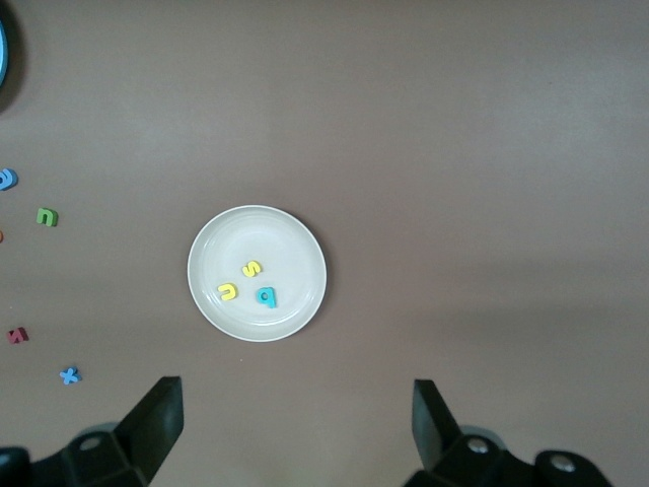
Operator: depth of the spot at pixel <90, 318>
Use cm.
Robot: ~60.5 centimetres
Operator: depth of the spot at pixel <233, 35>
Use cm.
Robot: ~52.8 centimetres
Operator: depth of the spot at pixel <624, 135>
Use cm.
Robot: ~51.9 centimetres
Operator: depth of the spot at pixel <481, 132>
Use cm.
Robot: ~52.9 centimetres
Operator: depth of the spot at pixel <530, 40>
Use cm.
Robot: ~50.8 centimetres
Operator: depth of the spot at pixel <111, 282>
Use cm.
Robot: ~59.4 centimetres
